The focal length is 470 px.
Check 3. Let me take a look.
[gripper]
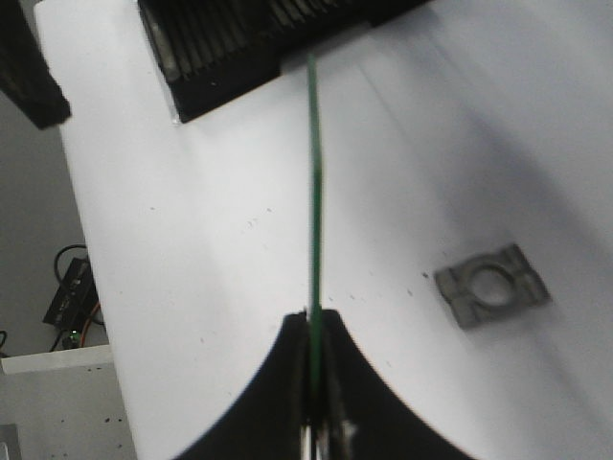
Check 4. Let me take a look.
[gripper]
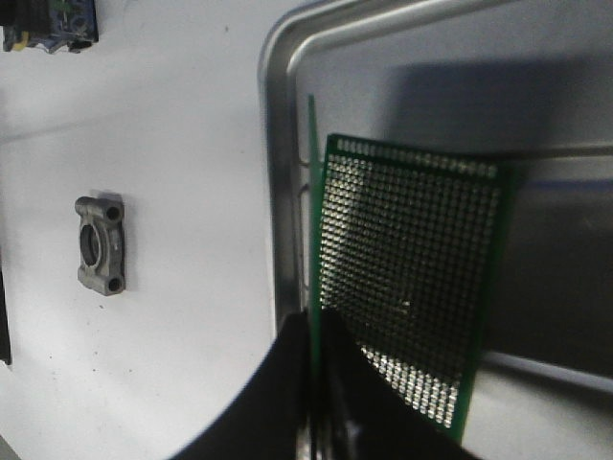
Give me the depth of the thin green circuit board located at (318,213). Its depth is about 5.5 inches.
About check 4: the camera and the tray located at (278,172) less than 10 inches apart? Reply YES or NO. YES.
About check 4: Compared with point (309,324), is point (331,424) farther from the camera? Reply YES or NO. NO.
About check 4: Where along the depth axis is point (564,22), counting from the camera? 4.2 inches.
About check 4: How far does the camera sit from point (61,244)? Close to 13.2 inches.
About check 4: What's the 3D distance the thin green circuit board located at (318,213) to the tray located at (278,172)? Straight line: 1.3 inches.
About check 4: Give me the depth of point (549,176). Approximately 4.4 inches.
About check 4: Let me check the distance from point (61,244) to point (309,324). 11.4 inches or so.
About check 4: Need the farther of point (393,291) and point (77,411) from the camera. It's point (77,411).
